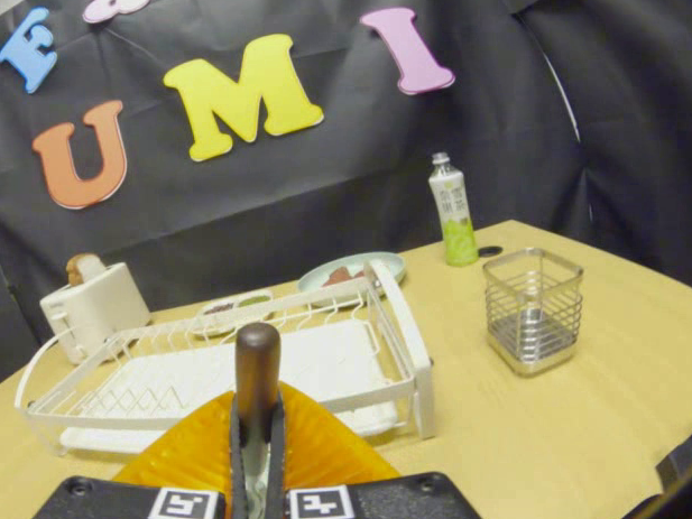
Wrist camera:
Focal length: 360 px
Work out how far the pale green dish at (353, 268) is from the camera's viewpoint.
30.1 inches.
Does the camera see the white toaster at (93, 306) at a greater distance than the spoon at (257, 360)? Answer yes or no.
Yes.
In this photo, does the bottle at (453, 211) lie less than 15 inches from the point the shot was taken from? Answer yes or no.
No.
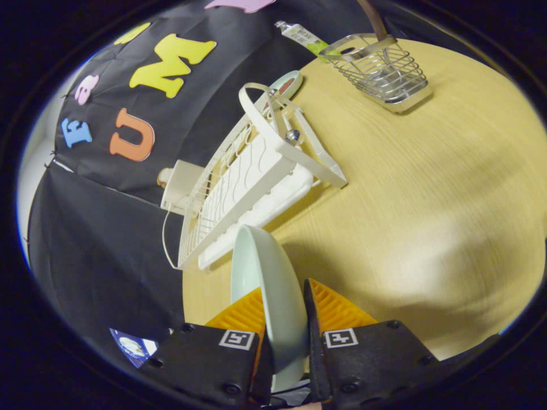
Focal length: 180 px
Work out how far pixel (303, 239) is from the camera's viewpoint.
7.7 inches.
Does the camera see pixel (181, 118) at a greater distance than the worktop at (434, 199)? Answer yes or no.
Yes.
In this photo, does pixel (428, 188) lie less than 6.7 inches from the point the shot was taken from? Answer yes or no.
Yes.
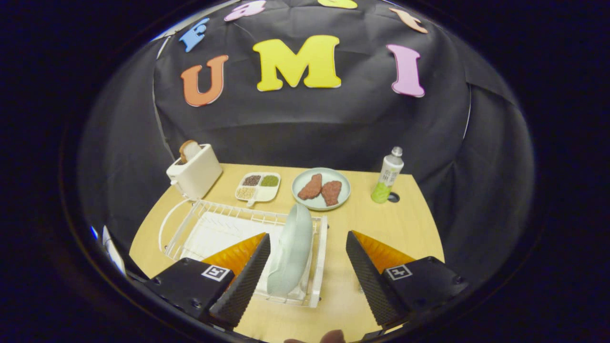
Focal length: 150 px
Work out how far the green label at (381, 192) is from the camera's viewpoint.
18.0 inches.
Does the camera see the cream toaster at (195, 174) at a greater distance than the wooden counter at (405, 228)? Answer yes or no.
Yes.
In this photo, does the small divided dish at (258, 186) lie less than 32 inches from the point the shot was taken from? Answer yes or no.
Yes.
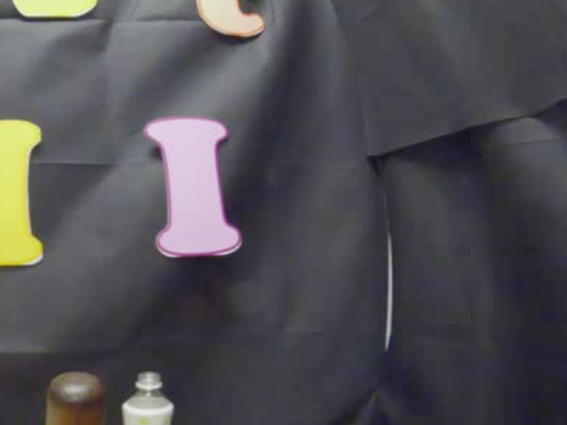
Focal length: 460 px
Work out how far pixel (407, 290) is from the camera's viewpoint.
36.2 inches.
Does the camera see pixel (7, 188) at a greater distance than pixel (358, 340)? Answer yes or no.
No.
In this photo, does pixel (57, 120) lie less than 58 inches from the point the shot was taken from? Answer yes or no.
Yes.
